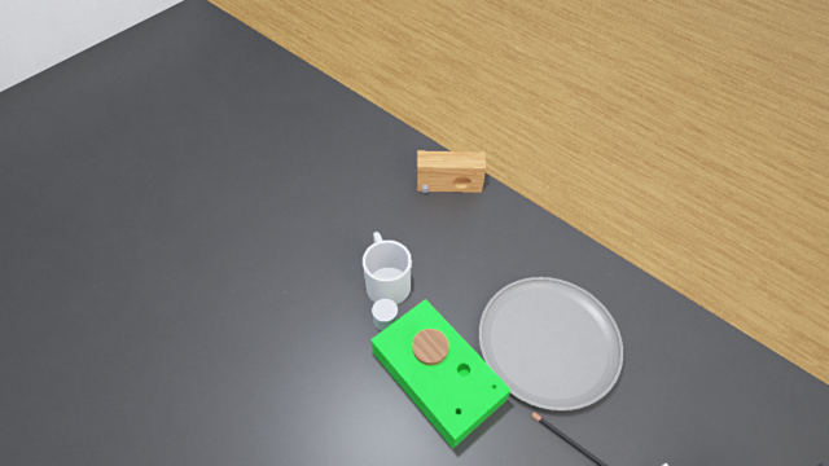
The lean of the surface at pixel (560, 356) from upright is 90 deg.
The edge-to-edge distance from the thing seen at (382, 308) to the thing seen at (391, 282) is 0.6 cm.
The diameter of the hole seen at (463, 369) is 1.9 cm.
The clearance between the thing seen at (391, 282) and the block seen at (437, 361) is 3.8 cm.
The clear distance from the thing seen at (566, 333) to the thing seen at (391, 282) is 12.0 cm.
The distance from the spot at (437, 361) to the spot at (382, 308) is 12.1 cm.
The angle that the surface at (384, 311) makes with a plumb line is 90 deg.
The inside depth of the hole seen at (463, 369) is 1.9 cm.
